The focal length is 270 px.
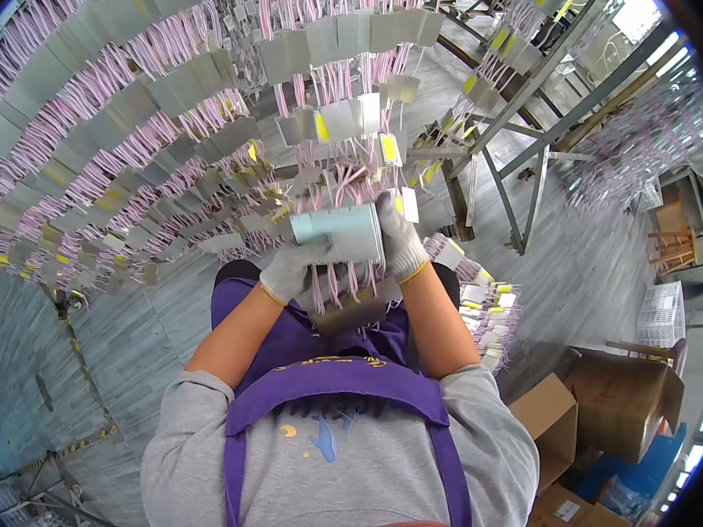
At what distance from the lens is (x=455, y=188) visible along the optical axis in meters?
0.904

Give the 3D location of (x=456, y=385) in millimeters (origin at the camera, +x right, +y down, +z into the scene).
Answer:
(144, 164, 321)

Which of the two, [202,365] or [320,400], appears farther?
[202,365]

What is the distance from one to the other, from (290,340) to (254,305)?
182mm

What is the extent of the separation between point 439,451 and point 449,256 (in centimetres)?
73.8

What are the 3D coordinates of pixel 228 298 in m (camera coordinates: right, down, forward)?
(-0.271, 0.077, 0.556)

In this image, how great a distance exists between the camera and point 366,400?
26.1 centimetres

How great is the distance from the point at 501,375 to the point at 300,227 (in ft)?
3.353

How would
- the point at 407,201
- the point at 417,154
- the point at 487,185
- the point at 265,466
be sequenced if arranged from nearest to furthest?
1. the point at 265,466
2. the point at 407,201
3. the point at 417,154
4. the point at 487,185

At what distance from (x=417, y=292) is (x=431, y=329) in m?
0.063

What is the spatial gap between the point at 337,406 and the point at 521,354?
1045 millimetres

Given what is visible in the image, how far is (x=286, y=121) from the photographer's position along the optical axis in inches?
15.52

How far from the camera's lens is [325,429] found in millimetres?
223

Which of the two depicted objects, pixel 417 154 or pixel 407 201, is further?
pixel 417 154

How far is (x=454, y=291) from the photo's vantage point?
2.053ft

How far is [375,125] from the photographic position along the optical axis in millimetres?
441

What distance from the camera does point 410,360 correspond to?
509mm

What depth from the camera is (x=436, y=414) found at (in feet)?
0.769

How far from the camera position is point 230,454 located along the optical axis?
169mm

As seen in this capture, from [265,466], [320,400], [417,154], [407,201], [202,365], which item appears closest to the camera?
[265,466]

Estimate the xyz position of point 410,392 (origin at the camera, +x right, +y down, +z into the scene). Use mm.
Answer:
(64, 135, 258)

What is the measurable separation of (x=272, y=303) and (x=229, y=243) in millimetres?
560
